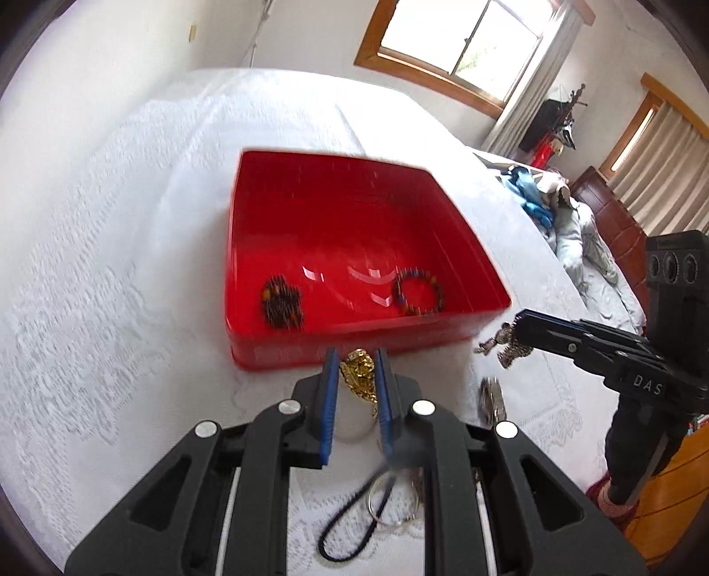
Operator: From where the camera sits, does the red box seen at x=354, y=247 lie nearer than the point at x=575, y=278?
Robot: yep
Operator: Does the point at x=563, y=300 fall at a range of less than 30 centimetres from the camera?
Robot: nope
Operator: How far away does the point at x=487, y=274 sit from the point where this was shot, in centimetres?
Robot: about 26.8 centimetres
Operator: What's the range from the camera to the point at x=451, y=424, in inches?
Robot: about 2.8 inches
